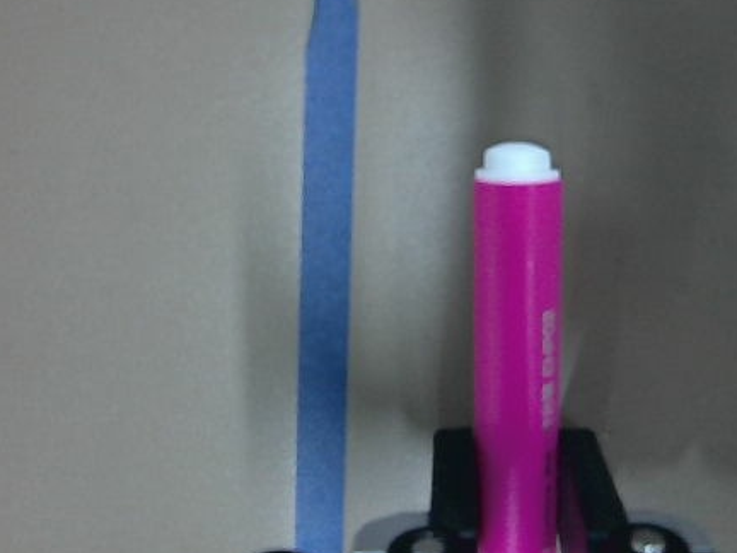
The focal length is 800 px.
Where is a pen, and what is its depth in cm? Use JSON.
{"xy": [517, 185], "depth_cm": 14.0}
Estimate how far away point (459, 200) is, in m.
0.148
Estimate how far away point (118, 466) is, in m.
0.163
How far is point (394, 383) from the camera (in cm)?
15.5
